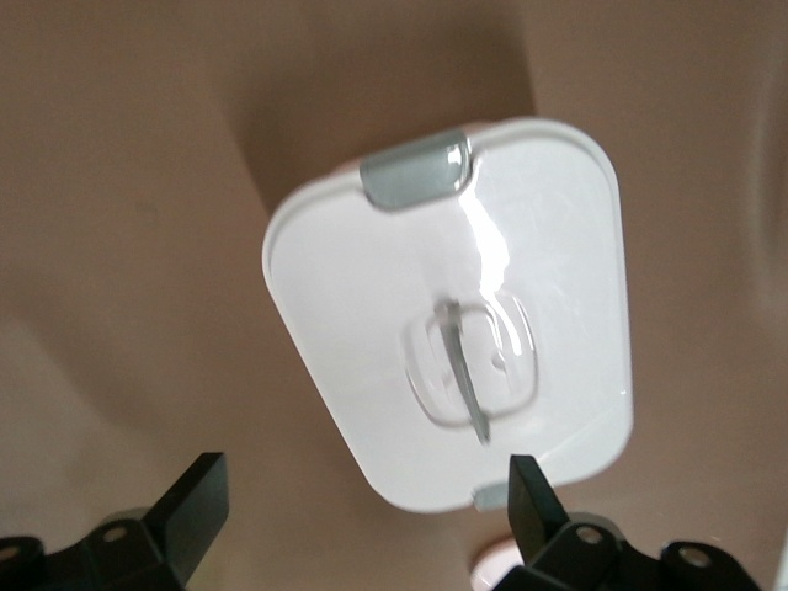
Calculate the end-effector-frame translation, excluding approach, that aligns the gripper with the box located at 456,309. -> Adjust 5.1 cm to the right and 4.1 cm up.
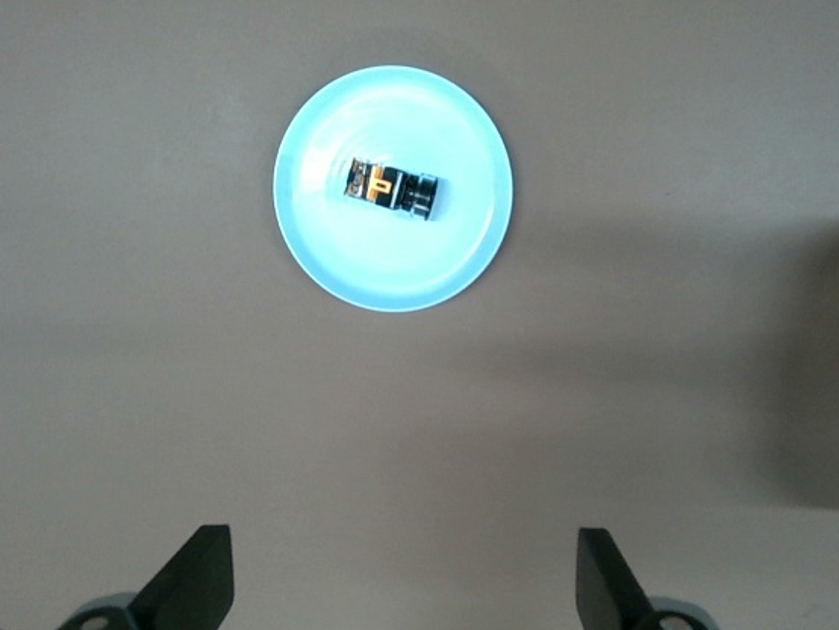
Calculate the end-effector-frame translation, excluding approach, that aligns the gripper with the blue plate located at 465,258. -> Adjust 3.0 cm to the right and 9.9 cm up.
